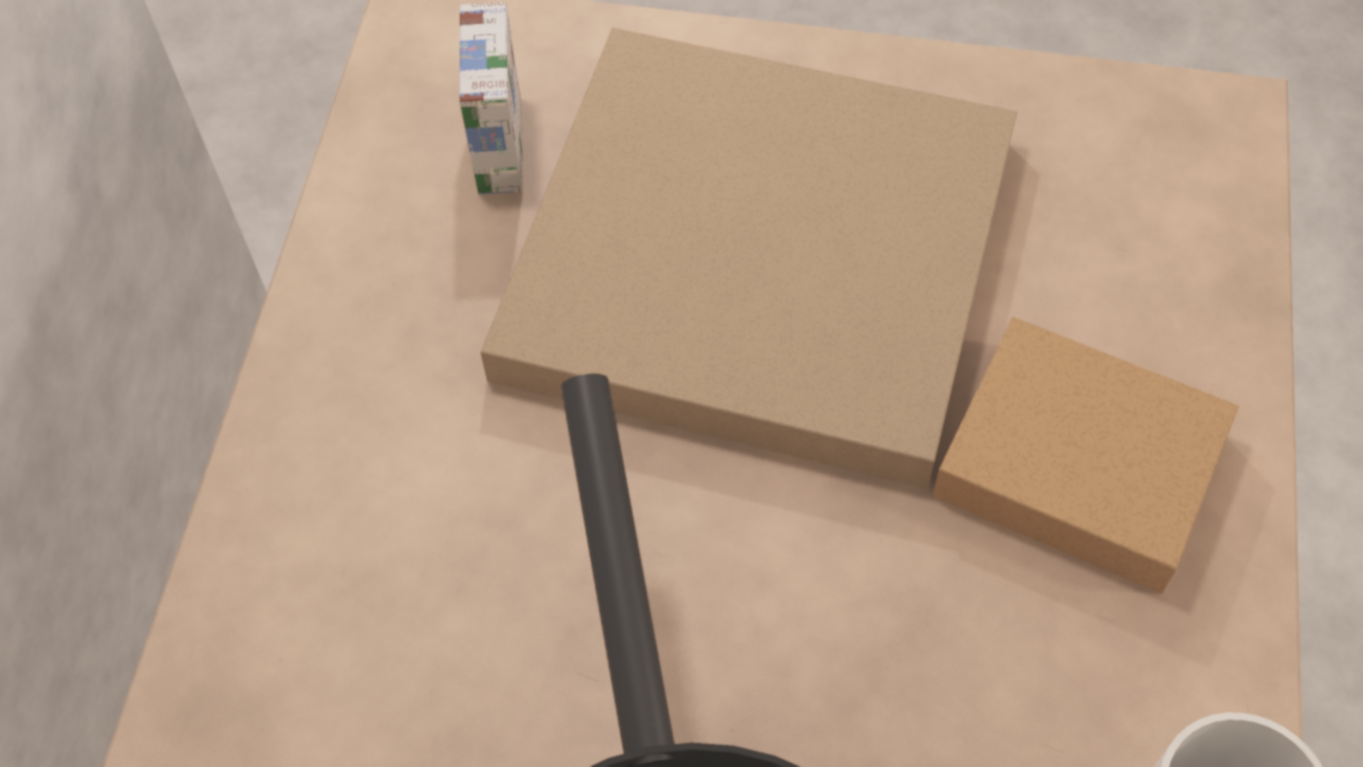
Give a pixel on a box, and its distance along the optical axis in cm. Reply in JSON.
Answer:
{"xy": [1086, 454], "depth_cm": 84.7}

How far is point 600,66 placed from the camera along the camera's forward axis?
98.2 centimetres

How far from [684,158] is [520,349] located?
154 millimetres

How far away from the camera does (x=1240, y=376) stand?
2.969ft

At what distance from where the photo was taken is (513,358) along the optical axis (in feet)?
2.892

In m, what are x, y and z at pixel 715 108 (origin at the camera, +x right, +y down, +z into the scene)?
(0.019, -0.159, 0.964)

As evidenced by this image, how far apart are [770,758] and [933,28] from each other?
1.472 m

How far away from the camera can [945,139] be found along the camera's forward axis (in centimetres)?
95.0

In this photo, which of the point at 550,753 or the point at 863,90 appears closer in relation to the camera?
the point at 550,753

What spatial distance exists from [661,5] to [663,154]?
1.138 meters

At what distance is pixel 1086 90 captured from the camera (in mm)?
1007

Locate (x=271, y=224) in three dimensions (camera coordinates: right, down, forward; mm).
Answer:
(-462, -179, 1880)

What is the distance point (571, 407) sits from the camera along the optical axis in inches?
29.17

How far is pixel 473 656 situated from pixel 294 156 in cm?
121.7

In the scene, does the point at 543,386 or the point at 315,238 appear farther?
the point at 315,238

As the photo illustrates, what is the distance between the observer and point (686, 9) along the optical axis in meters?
2.033

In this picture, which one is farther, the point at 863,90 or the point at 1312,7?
the point at 1312,7

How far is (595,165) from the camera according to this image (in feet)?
3.100
